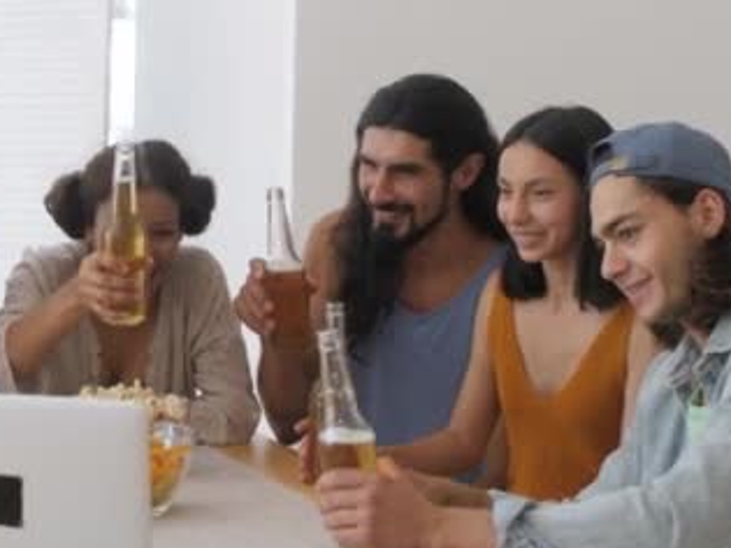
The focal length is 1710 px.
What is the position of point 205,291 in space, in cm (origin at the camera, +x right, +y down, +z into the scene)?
(-26, 3, 275)

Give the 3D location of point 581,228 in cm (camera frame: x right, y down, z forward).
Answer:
(31, -7, 248)

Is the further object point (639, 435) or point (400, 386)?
point (400, 386)

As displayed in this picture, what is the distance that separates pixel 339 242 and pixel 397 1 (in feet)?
4.23

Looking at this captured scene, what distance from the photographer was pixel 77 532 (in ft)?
4.75

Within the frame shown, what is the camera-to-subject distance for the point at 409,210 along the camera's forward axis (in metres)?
2.78

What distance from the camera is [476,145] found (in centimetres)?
281

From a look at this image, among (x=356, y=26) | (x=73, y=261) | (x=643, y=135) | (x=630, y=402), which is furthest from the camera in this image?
(x=356, y=26)

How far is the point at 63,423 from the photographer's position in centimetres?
143

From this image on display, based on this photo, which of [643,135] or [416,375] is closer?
[643,135]

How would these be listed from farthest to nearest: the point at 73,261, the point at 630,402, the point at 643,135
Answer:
the point at 73,261 → the point at 630,402 → the point at 643,135

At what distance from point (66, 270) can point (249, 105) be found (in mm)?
1505

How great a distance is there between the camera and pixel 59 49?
4274mm

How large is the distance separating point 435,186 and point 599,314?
447 millimetres

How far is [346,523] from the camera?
170 cm

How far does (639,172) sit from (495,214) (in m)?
0.95

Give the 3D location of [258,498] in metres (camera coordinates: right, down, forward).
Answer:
(-0.13, 0.27, 2.07)

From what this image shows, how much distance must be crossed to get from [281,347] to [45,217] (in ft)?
5.67

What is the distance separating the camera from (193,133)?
176 inches

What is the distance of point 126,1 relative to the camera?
4903 millimetres

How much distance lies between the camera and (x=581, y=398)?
2388 mm

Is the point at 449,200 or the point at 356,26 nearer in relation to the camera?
the point at 449,200

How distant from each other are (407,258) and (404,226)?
0.30 feet
